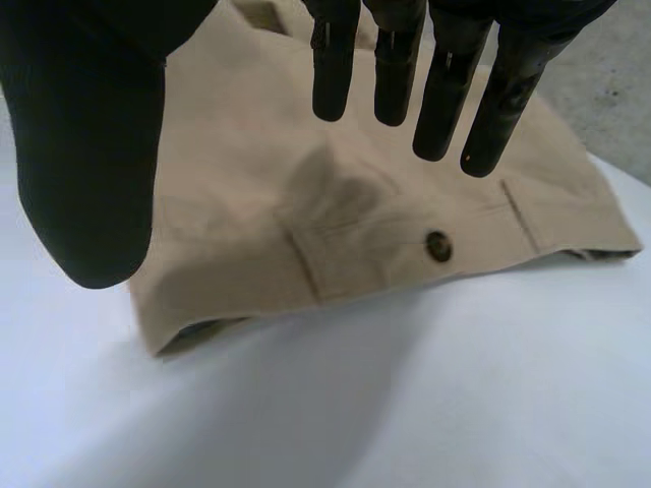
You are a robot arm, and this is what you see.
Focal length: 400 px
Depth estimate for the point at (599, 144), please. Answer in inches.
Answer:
Roughly 22 in.
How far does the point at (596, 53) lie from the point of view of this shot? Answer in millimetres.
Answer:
Around 528 mm.
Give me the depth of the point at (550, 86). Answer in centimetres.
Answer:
About 57 cm from the camera.
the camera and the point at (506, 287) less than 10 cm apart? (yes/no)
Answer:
No.
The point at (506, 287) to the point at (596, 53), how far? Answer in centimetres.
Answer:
About 47 cm.
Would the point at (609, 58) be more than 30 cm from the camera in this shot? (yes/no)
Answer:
Yes.
